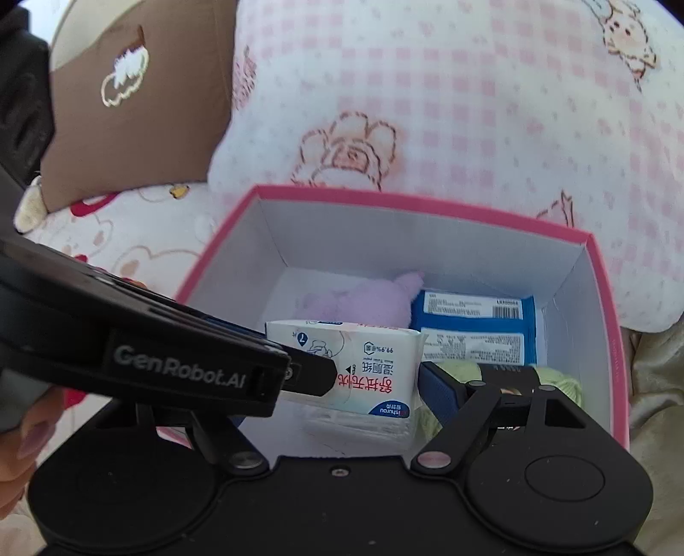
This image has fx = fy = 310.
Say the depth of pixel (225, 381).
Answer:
72 mm
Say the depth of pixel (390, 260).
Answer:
285 mm
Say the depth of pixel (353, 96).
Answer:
256 mm
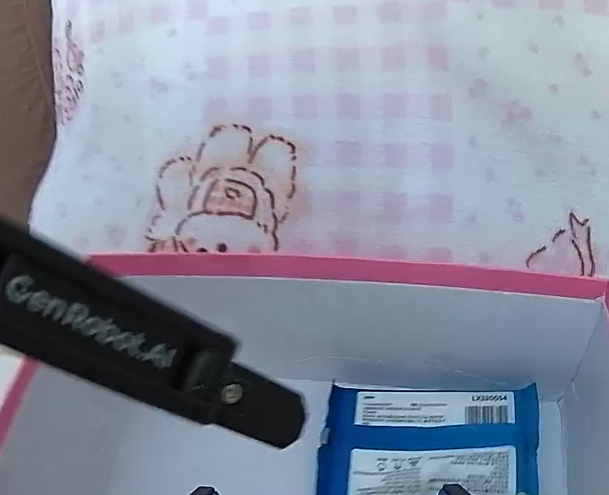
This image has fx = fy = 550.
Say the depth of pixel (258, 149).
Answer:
333 mm
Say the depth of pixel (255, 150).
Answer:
333 mm
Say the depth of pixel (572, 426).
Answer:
274 mm
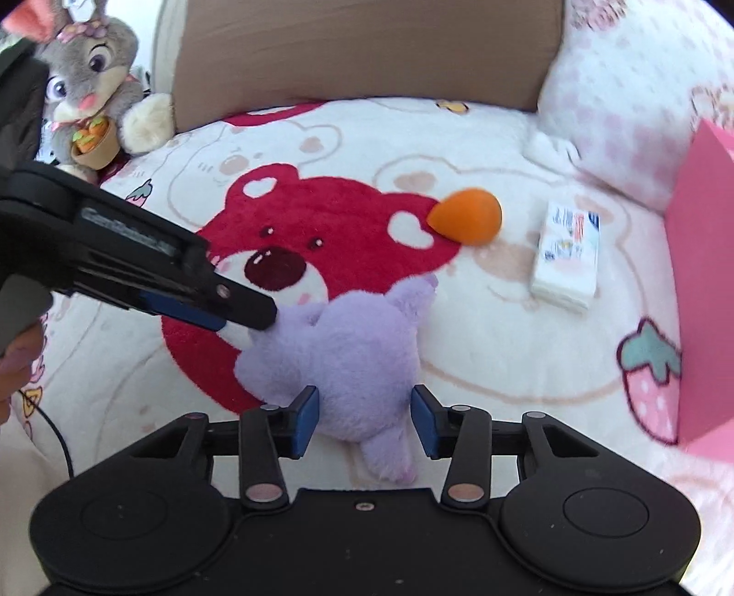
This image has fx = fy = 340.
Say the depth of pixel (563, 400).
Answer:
157 mm
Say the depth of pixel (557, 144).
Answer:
242 mm
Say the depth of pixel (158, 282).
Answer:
103 mm
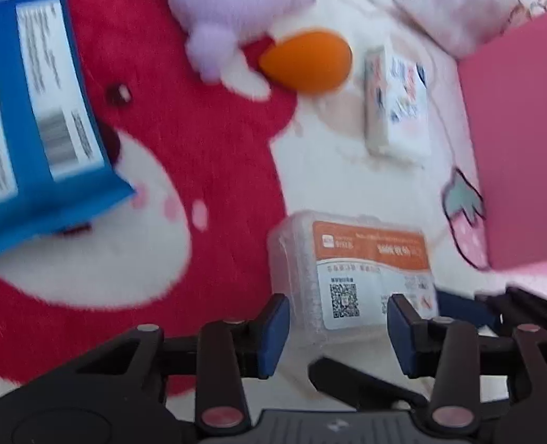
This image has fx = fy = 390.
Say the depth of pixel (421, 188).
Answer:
258 mm
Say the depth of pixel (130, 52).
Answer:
176 mm
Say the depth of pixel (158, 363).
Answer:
87 mm
